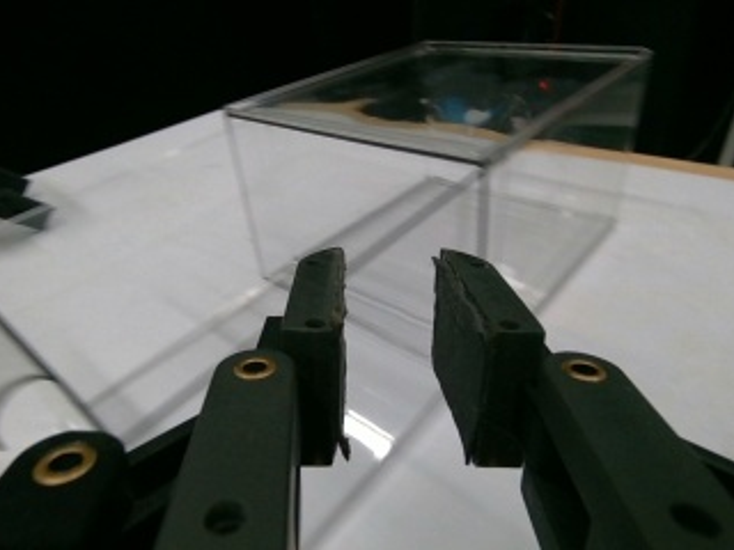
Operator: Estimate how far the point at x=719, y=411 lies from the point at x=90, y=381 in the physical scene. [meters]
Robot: 0.304
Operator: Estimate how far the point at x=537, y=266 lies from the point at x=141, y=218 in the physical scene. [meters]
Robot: 0.331
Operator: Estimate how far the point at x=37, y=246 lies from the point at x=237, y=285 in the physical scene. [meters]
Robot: 0.202
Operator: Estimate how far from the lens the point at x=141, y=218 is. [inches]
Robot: 16.7
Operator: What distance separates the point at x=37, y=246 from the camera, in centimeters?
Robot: 39.9
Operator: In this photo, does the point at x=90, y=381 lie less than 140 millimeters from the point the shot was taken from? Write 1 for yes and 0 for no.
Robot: 0
